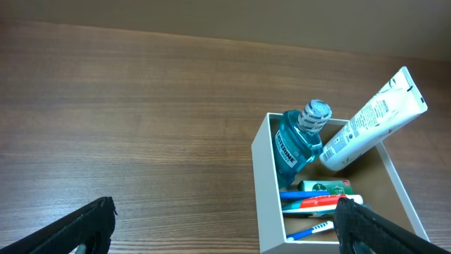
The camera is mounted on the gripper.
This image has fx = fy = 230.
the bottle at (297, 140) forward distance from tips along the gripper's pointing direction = 19.2 centimetres
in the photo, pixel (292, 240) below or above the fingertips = below
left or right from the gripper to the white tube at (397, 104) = right
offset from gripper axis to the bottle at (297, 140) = 9.4 centimetres to the right, then 7.4 centimetres down
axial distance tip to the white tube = 19.7 centimetres
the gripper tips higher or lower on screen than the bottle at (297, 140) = lower
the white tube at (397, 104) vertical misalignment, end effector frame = 2.7 centimetres down
